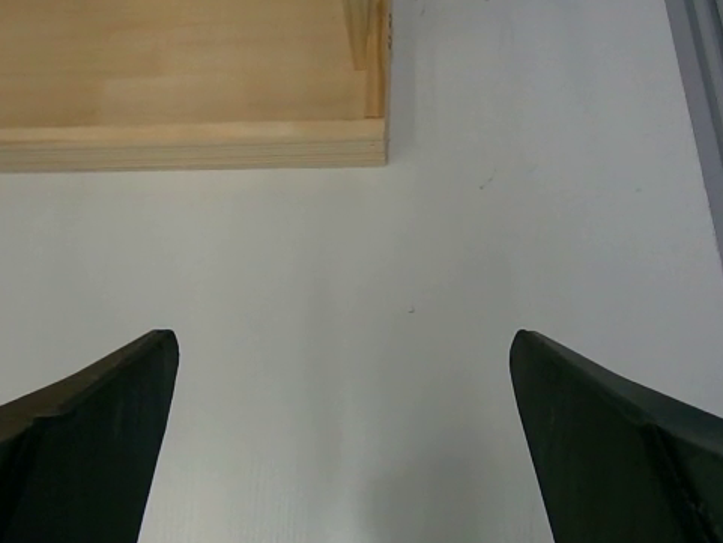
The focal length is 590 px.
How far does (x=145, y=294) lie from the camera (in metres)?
0.49

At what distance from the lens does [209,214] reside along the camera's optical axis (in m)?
0.51

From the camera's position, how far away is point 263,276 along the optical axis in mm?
485

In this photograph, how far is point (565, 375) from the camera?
11.5cm

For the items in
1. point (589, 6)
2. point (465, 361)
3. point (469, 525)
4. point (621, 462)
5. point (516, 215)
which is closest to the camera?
point (621, 462)

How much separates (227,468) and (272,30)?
1.304 feet

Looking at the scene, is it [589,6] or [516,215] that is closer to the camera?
[516,215]

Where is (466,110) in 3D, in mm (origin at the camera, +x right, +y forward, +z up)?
(93, 520, 142)

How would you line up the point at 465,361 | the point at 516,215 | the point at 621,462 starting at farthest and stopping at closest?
the point at 516,215
the point at 465,361
the point at 621,462

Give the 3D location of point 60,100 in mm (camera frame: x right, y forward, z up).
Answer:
(-289, 554, 164)

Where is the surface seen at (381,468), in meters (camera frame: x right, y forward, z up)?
(0.014, 0.431, -0.144)

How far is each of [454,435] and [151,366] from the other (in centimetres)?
34.0

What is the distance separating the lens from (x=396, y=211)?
0.49 meters

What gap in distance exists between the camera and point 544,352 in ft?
0.42

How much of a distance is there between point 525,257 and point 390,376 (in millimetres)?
144

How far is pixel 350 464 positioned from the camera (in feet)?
1.42

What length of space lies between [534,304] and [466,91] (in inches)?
7.96

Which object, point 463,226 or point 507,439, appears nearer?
point 507,439

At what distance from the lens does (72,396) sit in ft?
0.32

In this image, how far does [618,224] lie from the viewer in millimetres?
476

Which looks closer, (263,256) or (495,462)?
(495,462)

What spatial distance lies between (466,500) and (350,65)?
382 mm

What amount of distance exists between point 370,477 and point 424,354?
0.10 meters
